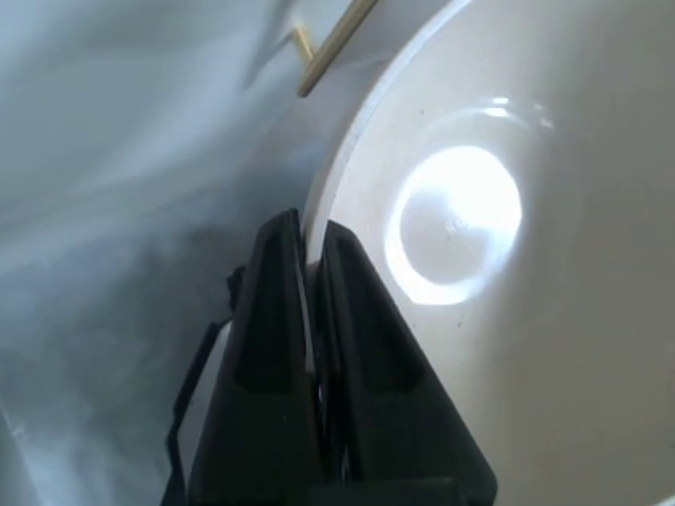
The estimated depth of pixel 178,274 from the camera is 805 millimeters.
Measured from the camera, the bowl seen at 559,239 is 188 millimeters away.
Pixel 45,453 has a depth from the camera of 730 millimeters.
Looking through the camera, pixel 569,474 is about 164 millimeters away.
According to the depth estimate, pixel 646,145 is 171 millimeters from the camera.
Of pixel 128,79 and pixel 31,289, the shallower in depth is pixel 128,79.
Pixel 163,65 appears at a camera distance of 328 millimeters.
